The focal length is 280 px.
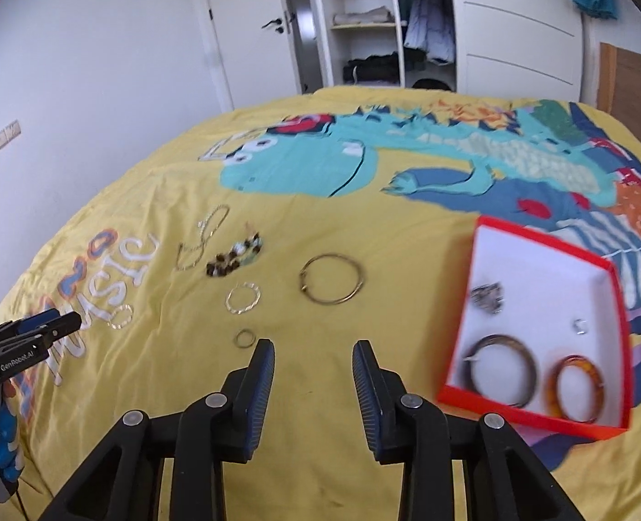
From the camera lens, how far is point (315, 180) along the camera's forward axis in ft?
1.501

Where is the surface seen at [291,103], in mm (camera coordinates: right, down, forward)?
(-107, -608, 962)

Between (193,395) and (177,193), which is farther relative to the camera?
(177,193)

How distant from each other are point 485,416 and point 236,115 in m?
1.173

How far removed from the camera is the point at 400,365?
21.8 cm

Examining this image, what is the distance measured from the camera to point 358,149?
1.746ft

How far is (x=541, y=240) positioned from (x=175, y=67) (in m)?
2.344

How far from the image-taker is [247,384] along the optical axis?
0.083 meters

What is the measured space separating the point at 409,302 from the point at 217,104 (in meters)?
2.485

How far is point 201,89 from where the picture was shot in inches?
72.90

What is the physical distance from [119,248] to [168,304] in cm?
20.7

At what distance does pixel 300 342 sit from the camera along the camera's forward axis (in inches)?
9.89

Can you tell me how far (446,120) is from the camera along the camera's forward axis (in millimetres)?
642

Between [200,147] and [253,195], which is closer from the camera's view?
[253,195]

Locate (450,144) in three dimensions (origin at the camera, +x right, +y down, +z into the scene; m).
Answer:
(0.274, -0.246, 0.511)

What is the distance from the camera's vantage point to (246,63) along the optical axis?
1.665m

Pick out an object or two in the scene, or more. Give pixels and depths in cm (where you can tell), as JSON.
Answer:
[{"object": "open wardrobe", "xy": [362, 25]}, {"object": "printed turquoise dinosaur", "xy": [316, 166], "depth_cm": 50.0}, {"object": "small ring", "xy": [245, 338]}, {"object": "yellow cover", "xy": [352, 248], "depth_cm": 33.2}, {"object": "white door", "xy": [252, 33]}, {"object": "wooden board", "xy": [634, 79]}]

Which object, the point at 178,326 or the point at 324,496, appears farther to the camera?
the point at 178,326
